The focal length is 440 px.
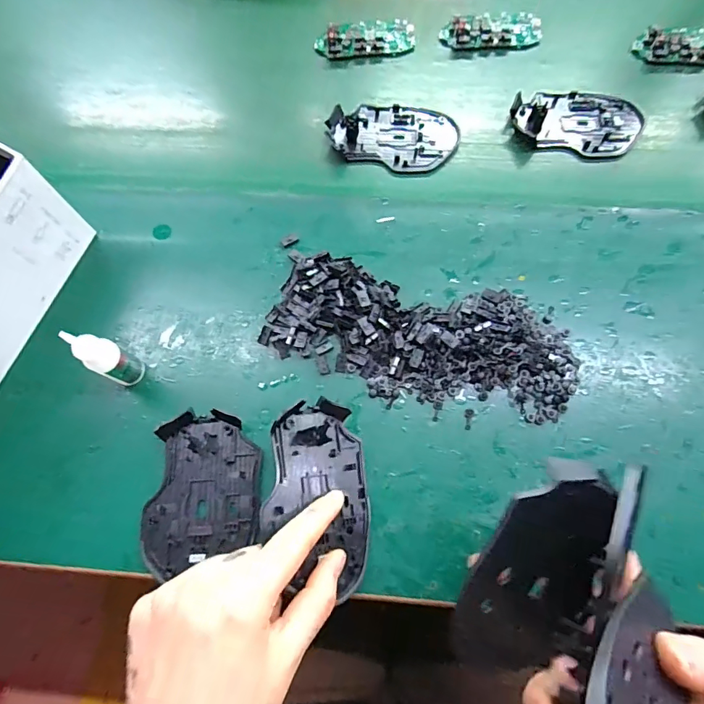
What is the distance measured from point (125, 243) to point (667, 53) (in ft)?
1.739

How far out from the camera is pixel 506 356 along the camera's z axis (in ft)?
1.039

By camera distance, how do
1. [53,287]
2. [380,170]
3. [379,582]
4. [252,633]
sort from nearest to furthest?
[252,633]
[379,582]
[53,287]
[380,170]

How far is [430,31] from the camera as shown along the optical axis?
452 mm

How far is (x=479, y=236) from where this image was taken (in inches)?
14.07

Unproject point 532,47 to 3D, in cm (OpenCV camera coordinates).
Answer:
(18.0, -30.3, 44.1)

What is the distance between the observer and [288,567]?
0.225m

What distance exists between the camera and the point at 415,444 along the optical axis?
308 mm

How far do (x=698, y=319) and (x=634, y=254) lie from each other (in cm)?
6.7

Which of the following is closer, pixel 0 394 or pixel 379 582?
pixel 379 582

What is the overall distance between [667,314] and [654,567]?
179mm

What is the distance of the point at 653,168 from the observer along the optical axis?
38.3 centimetres

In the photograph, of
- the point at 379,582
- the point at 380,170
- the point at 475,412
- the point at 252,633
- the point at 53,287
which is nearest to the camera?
the point at 252,633

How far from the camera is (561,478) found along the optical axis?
209mm

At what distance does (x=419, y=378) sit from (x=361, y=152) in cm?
21.7

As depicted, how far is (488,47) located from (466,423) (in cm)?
37.9

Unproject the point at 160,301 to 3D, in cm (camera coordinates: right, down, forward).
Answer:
(-15.1, -4.0, 34.8)

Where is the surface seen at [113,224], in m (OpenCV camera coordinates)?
(-0.202, -0.108, 0.374)

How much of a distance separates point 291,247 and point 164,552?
0.776 ft

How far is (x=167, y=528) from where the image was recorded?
0.953ft

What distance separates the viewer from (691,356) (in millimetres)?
322

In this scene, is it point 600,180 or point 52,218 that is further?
point 600,180
